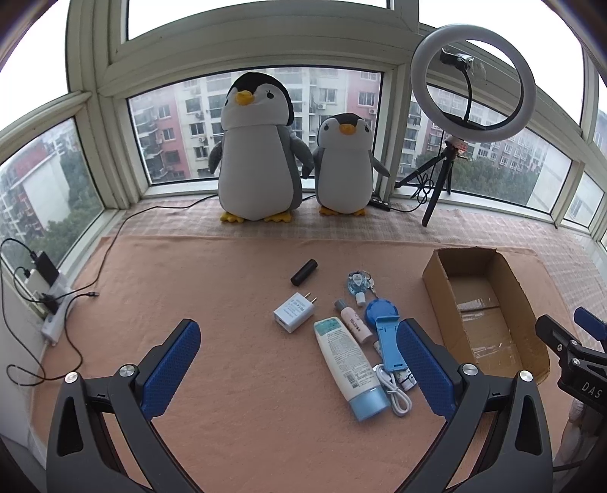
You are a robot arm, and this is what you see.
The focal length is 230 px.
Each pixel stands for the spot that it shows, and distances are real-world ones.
The vector from the point at column 227, row 241 to the point at column 386, row 299 has a length of 30.0 cm.
The vector from the point at column 328, row 134 to the point at column 126, row 220 has a length of 54.2 cm.
The vector from the point at column 367, row 382 to the point at column 290, row 360 has a length of 9.9 cm.
Looking at the point at column 386, row 299 and the point at column 328, row 134, what sits nearer the lens is the point at column 386, row 299.
Seen from the camera, the point at column 126, row 220 lies at a depth of 49.6 cm.
